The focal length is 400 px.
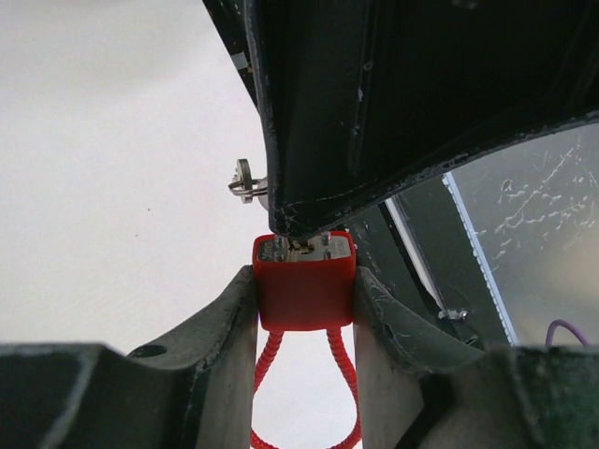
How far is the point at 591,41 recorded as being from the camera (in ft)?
0.20

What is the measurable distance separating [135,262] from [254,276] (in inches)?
8.97

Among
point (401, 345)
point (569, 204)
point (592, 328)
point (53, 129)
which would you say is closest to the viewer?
point (401, 345)

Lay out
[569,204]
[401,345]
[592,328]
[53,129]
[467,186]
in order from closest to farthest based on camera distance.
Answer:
[401,345]
[53,129]
[467,186]
[569,204]
[592,328]

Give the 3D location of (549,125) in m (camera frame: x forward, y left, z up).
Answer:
(0.072, -0.047, 0.018)

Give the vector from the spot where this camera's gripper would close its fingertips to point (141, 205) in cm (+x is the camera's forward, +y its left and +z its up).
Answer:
(17.3, 12.8, 3.3)

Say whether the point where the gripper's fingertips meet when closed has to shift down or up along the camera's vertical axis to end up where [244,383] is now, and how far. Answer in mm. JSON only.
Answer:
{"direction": "down", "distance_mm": 20}

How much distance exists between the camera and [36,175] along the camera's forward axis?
298 millimetres

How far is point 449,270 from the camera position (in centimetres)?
41.6

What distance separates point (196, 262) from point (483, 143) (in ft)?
0.96

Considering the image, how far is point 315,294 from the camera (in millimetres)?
130

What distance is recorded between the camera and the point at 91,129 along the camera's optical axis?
12.00 inches

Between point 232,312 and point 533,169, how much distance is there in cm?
44.7

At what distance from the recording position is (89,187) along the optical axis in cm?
30.9

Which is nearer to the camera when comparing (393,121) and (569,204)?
(393,121)

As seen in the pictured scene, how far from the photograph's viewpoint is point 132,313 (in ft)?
1.08

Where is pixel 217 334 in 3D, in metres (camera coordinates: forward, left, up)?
(0.085, 0.017, -0.023)

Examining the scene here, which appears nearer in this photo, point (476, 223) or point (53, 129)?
point (53, 129)

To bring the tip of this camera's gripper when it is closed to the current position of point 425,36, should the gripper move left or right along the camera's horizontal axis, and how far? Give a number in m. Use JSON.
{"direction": "right", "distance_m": 0.019}

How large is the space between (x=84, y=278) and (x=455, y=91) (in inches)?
12.43

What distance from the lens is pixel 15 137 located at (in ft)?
0.95

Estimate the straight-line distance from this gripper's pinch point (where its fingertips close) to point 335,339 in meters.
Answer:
0.03

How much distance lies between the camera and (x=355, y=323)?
0.13m

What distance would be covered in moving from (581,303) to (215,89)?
0.50 meters

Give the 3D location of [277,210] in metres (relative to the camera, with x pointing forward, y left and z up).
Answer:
(0.118, 0.006, 0.004)

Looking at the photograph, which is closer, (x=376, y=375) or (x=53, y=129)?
(x=376, y=375)
